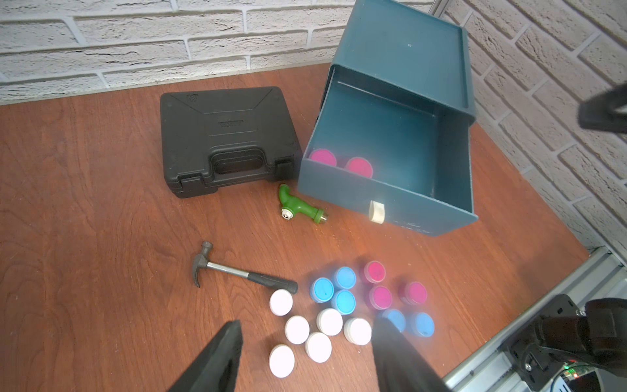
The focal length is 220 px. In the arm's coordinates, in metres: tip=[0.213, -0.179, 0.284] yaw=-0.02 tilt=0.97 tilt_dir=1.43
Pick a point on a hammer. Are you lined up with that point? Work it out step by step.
Hammer: pixel (273, 282)
Spot straight below the gripper: (277, 327)
Gap right in the picture ~ -0.012 m
Gap up in the picture ~ 0.060 m
Picture right, in the arm's axes = (cos(yaw), sin(yaw)) = (cos(-0.02), sin(-0.02)) = (1.000, -0.020)
Picture up, in the arm's axes = (-sin(yaw), cos(yaw)) = (0.020, 1.000)
Move = gap right * picture right + gap up * picture up = -0.012 * (1.000, -0.020) + 0.060 * (0.020, 1.000) = (-0.011, 0.060) m
Target = tip + move = (0.213, -0.179) + (-0.011, 0.060) = (0.202, -0.119) m
Distance to move = sqrt((-0.011)**2 + 0.060**2) = 0.061 m
Lined up (within 0.02 m)? 0.061 >= 0.02, so no
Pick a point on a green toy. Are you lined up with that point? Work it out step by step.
Green toy: pixel (295, 206)
Spot straight below the gripper: (277, 327)
Gap right in the picture ~ 0.018 m
Gap up in the picture ~ 0.183 m
Picture right, in the arm's axes = (cos(yaw), sin(yaw)) = (cos(-0.02), sin(-0.02)) = (1.000, -0.020)
Picture up, in the arm's axes = (-sin(yaw), cos(yaw)) = (0.020, 1.000)
Move = gap right * picture right + gap up * picture up = 0.018 * (1.000, -0.020) + 0.183 * (0.020, 1.000) = (0.022, 0.183) m
Target = tip + move = (0.213, -0.179) + (0.022, 0.183) = (0.235, 0.004) m
Distance to move = sqrt(0.022**2 + 0.183**2) = 0.184 m
Lined up (within 0.02 m)? 0.184 >= 0.02, so no
